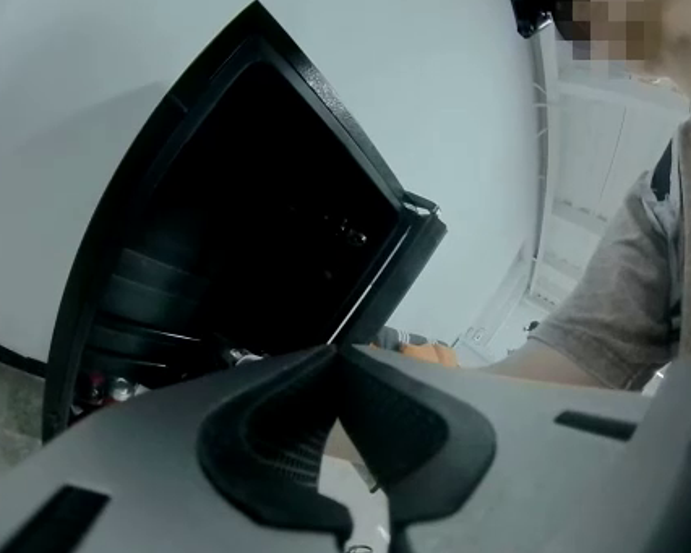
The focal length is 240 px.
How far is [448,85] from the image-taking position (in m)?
0.785

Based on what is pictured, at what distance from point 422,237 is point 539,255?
4.424 meters

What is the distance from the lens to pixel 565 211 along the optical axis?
2.462 meters

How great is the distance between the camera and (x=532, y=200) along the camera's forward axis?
7.549 ft

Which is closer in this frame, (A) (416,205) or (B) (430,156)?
(A) (416,205)

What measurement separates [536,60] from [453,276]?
5.711ft

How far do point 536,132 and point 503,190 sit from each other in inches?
27.99

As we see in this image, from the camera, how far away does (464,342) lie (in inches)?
110.53

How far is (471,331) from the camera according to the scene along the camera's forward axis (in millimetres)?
3171

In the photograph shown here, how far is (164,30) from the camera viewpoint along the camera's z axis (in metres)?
0.268

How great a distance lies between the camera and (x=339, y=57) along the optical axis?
1.668ft

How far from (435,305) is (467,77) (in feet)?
4.904

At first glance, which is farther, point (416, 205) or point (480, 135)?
point (480, 135)

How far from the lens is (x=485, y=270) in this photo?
2236 mm

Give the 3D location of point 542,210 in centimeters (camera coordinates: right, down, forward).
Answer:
(258.0, -76.5, 262.0)

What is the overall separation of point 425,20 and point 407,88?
0.919 ft

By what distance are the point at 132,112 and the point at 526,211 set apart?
3.191 m

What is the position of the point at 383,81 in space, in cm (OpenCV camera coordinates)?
(12.8, -61.7, 62.7)

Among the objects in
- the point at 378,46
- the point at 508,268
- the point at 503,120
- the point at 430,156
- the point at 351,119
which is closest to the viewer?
the point at 351,119

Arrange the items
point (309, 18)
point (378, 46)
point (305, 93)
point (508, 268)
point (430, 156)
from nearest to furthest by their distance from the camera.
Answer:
point (305, 93)
point (309, 18)
point (378, 46)
point (430, 156)
point (508, 268)

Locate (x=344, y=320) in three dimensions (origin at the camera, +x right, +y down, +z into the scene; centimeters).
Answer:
(-0.1, 7.3, 41.0)

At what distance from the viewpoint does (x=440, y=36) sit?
0.627m

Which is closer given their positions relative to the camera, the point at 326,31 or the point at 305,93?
the point at 305,93
